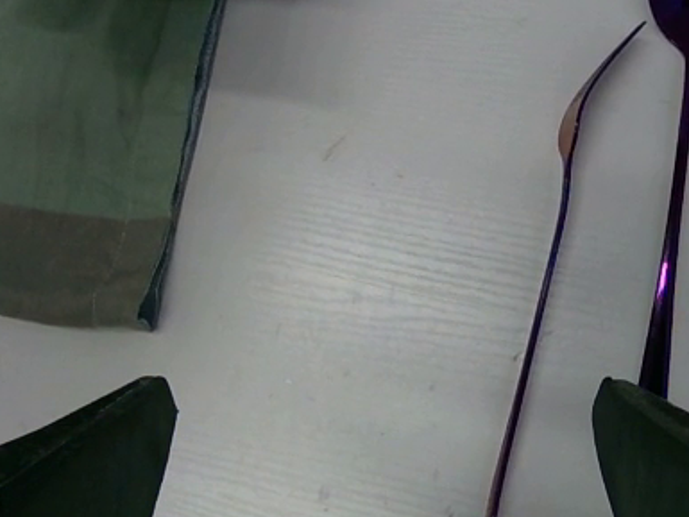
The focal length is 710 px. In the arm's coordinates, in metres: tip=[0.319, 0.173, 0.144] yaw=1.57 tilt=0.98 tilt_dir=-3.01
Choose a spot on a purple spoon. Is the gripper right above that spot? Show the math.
Purple spoon: at (684, 118)
Going straight down, the gripper lands at: (451, 382)
Error right in the image ≈ 0.094 m
Error up in the image ≈ 0.103 m
Image right, in the arm's axes = (cos(yaw), sin(yaw)) = (cos(1.57), sin(1.57)) = (0.001, 1.000)
Image up, in the arm's axes = (-sin(yaw), cos(yaw)) = (-1.000, 0.001)
Move = error right × image right + error up × image up = 0.094 × (0.001, 1.000) + 0.103 × (-1.000, 0.001) = (-0.103, 0.094) m
Target = tip + move = (0.319, 0.173) + (-0.103, 0.094) = (0.216, 0.267) m
Distance to move = √((-0.103)² + 0.094²) = 0.139 m
Lined up (within 0.02 m)? 0.139 ≥ 0.02, so no
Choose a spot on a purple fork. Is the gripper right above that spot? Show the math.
Purple fork: at (543, 315)
Going straight down, the gripper lands at: (451, 382)
Error right in the image ≈ 0.037 m
Error up in the image ≈ 0.026 m
Image right, in the arm's axes = (cos(yaw), sin(yaw)) = (cos(1.57), sin(1.57)) = (0.001, 1.000)
Image up, in the arm's axes = (-sin(yaw), cos(yaw)) = (-1.000, 0.001)
Move = error right × image right + error up × image up = 0.037 × (0.001, 1.000) + 0.026 × (-1.000, 0.001) = (-0.026, 0.037) m
Target = tip + move = (0.319, 0.173) + (-0.026, 0.037) = (0.293, 0.210) m
Distance to move = √((-0.026)² + 0.037²) = 0.045 m
Lined up (within 0.02 m)? 0.045 ≥ 0.02, so no
